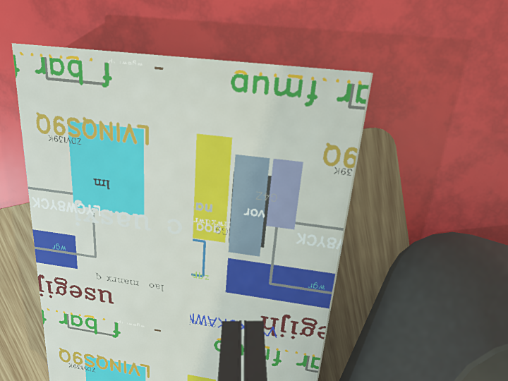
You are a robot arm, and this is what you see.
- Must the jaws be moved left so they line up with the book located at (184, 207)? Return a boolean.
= True
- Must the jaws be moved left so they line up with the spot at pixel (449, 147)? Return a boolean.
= False
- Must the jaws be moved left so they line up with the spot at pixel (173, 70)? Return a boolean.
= True
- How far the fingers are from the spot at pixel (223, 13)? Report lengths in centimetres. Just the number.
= 14.9
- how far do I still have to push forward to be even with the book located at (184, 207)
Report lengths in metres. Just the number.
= 0.067
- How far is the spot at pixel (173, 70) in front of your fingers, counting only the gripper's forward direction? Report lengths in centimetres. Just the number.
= 8.0
